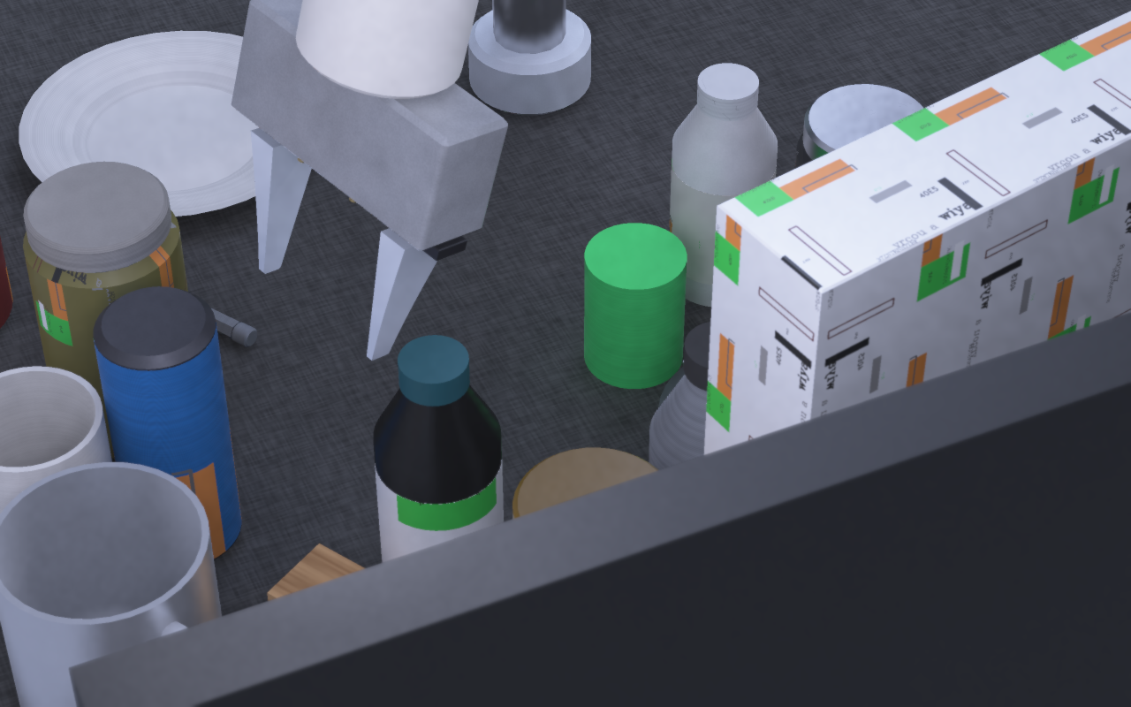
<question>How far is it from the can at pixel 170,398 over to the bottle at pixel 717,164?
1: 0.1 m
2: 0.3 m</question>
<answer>2</answer>
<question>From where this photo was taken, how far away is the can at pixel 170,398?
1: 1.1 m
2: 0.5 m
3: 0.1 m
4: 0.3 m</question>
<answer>1</answer>
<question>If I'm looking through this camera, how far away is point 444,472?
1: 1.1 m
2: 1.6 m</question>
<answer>1</answer>
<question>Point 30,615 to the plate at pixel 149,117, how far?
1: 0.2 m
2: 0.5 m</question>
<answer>2</answer>
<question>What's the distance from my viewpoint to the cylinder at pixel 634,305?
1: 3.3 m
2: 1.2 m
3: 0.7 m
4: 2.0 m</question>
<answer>2</answer>
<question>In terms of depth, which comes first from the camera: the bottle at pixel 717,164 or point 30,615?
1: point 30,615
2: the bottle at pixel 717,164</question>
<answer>1</answer>
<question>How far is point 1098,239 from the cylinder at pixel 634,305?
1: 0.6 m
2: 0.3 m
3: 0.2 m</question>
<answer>2</answer>
